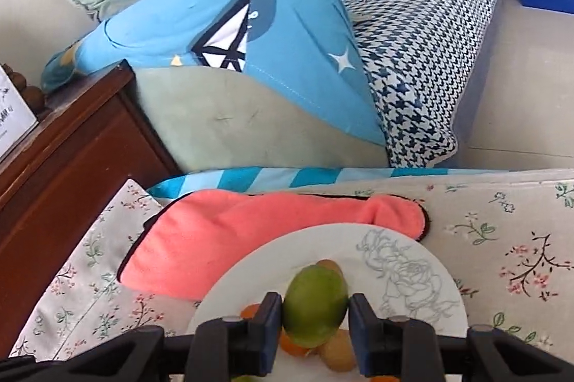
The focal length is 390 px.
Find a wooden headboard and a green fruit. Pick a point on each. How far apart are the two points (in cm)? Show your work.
Wooden headboard: pixel (40, 229), depth ≈ 37.9 cm
Green fruit: pixel (313, 310), depth ≈ 13.4 cm
Offset across the image ≈ 32.7 cm
Depth offset = 37.9 - 13.4 = 24.5 cm
Straight-line distance = √(offset across the image² + depth offset²) = √(32.7² + 24.5²) = 40.9 cm
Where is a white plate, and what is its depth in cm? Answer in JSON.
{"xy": [383, 264], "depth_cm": 27.6}
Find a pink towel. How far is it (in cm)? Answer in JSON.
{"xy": [204, 231], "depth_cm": 35.4}
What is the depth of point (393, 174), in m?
0.373
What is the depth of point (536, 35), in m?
1.116
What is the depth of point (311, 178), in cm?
41.5
